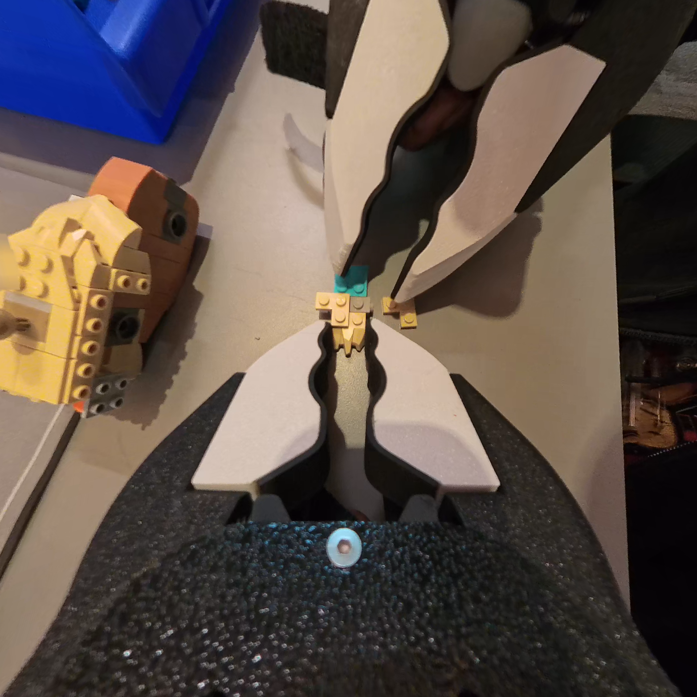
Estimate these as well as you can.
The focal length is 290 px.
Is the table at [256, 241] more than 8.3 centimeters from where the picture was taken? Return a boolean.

True

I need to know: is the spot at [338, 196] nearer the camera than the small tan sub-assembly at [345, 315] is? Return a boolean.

True

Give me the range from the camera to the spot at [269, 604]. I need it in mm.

43

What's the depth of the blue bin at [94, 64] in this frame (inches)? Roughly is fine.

5

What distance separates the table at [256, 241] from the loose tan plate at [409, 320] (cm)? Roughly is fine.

9

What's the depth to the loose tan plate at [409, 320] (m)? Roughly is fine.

0.15

